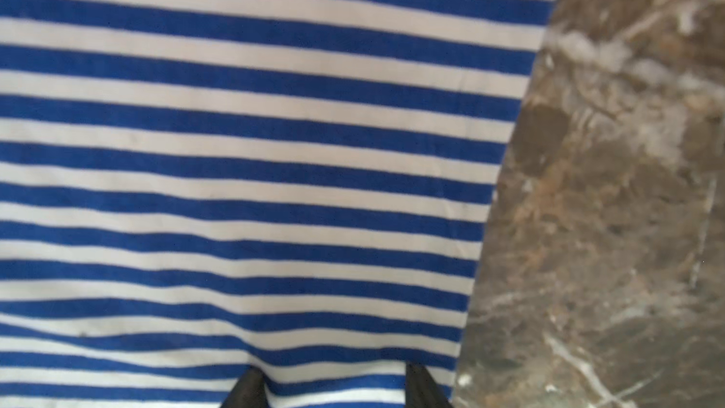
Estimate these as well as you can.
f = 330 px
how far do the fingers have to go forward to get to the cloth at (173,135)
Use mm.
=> 8 mm
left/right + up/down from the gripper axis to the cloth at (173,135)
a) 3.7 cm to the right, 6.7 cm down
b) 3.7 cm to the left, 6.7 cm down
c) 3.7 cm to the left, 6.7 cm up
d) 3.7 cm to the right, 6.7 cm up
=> c
